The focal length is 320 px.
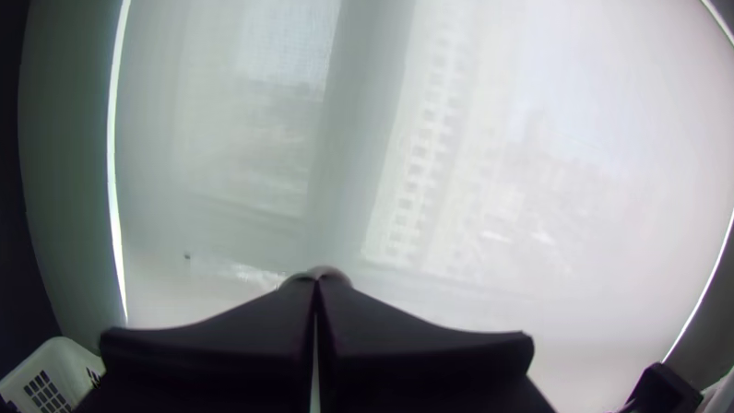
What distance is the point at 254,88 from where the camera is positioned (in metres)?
0.51

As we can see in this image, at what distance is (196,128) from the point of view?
0.53m

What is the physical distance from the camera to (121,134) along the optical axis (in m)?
0.53

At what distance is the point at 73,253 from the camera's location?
0.63 metres

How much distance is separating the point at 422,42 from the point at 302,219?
0.39m

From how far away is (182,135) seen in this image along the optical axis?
536mm

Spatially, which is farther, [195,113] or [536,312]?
[536,312]

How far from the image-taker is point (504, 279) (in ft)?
2.18

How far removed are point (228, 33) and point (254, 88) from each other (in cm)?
12.0

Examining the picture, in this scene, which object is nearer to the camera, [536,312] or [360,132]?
[360,132]

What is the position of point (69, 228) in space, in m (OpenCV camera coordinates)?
(-0.839, 0.069, 0.610)

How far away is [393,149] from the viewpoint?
55.6cm

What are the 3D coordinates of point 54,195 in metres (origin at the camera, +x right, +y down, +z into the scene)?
(-0.881, -0.027, 0.579)

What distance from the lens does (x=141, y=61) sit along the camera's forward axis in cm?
48.5

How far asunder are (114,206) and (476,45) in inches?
33.64

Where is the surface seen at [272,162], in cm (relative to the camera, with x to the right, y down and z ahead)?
(-17.0, -8.0, 55.6)

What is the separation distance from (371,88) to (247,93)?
220 millimetres

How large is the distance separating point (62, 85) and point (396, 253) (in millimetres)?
942

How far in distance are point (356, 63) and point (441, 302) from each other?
519mm

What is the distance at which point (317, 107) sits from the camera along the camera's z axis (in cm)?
52.6
